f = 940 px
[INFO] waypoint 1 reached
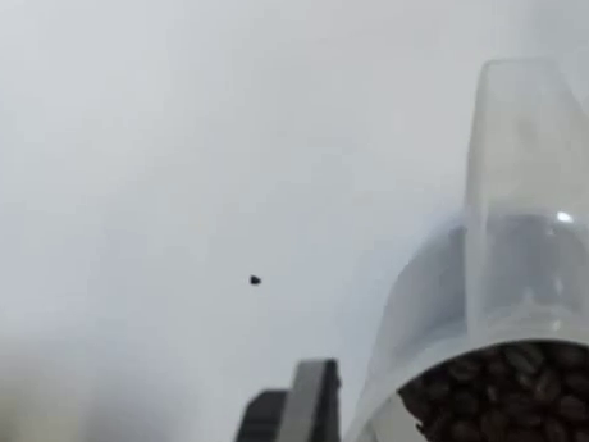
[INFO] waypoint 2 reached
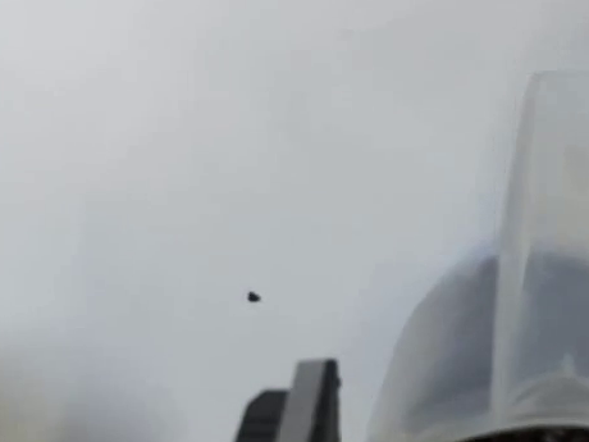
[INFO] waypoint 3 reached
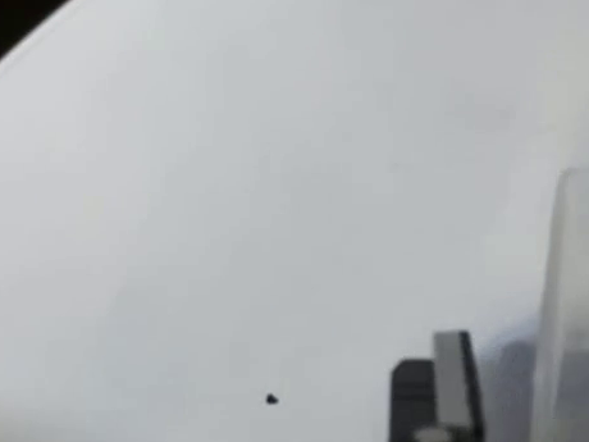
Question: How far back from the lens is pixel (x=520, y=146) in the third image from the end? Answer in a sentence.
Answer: Judging by eye, pixel (x=520, y=146) in the third image from the end is 250 millimeters from the camera.

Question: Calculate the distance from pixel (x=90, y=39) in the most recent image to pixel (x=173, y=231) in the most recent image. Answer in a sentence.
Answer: The distance separating pixel (x=90, y=39) in the most recent image and pixel (x=173, y=231) in the most recent image is roughly 49 millimeters.

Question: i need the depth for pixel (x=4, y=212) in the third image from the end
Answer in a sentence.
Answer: Along the camera's viewing axis, pixel (x=4, y=212) in the third image from the end is 290 millimeters out.

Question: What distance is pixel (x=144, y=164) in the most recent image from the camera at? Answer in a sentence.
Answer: The camera sees pixel (x=144, y=164) in the most recent image at a depth of 239 millimeters.

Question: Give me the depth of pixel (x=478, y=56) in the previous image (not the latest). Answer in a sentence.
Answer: Seen from the camera, pixel (x=478, y=56) in the previous image (not the latest) lies at a depth of 217 millimeters.

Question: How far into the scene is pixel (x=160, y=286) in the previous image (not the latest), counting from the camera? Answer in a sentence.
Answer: The camera sees pixel (x=160, y=286) in the previous image (not the latest) at a depth of 257 millimeters.

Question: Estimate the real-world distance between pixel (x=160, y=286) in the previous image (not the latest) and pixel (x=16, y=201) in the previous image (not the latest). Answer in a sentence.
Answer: The vector from pixel (x=160, y=286) in the previous image (not the latest) to pixel (x=16, y=201) in the previous image (not the latest) has a length of 42 millimeters.

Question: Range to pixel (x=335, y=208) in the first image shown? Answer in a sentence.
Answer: Pixel (x=335, y=208) in the first image shown has a depth from the camera of 273 millimeters.

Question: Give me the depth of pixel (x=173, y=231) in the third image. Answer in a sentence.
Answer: Looking through the camera, pixel (x=173, y=231) in the third image is about 243 millimeters away.

